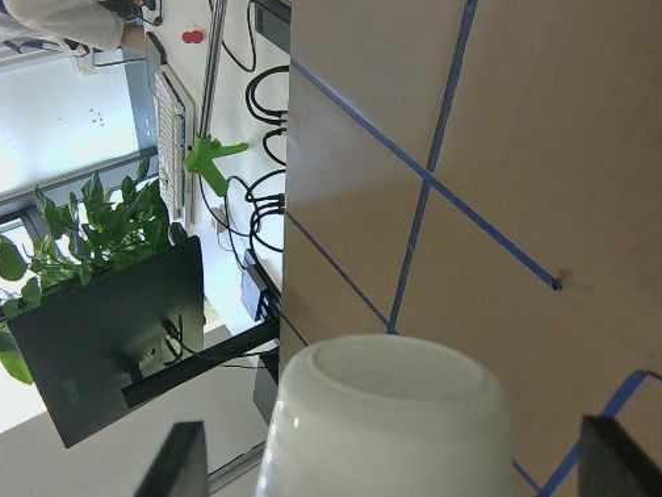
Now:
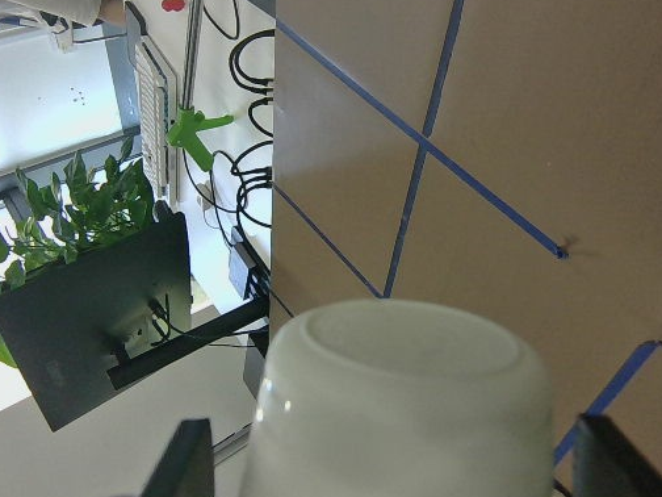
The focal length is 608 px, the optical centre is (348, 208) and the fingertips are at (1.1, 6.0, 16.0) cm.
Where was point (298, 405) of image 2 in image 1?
[305, 421]
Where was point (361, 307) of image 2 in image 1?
[359, 340]
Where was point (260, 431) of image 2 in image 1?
[274, 442]
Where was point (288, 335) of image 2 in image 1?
[297, 364]
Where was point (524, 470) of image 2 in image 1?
[488, 477]
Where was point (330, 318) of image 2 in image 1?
[332, 350]
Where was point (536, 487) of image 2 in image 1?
[495, 491]
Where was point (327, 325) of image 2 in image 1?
[330, 356]
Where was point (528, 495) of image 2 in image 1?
out of view
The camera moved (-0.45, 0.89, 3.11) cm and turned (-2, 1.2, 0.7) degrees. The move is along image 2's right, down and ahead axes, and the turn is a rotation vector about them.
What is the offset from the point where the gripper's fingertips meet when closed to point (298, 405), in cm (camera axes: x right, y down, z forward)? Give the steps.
Match in image 1: (305, 421)
Lens distortion: small
Without the rotation = (305, 421) rotated by (2, -1.2, -0.7) degrees = (295, 398)
Shift in y = 398 - 405 = -7 px, too small to triangulate
Estimated depth: about 13.2 cm
Right of the camera = (x - centre x) * depth / focal length = (298 - 348) * 13.2 / 608 = -1.1 cm
Down from the camera = (y - centre y) * depth / focal length = (405 - 208) * 13.2 / 608 = 4.3 cm
From the fingertips = (right, down, depth) - fingertips = (-1.1, 4.3, 13.2) - (1.1, 6.0, 16.0) = (-2.2, -1.7, -2.8) cm
Would the fingertips close on that exact spot? no
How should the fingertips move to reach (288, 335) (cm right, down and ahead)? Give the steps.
Match in image 1: (297, 364)
Lens distortion: small
Without the rotation = (297, 364) rotated by (2, -1.2, -0.7) degrees = (286, 343)
Shift in y = 343 - 335 = 8 px, too small to triangulate
Estimated depth: about 14.1 cm
Right of the camera = (x - centre x) * depth / focal length = (288 - 348) * 14.1 / 608 = -1.4 cm
Down from the camera = (y - centre y) * depth / focal length = (335 - 208) * 14.1 / 608 = 2.9 cm
From the fingertips = (right, down, depth) - fingertips = (-1.4, 2.9, 14.1) - (1.1, 6.0, 16.0) = (-2.5, -3.1, -1.9) cm
Would the fingertips close on that exact spot? no
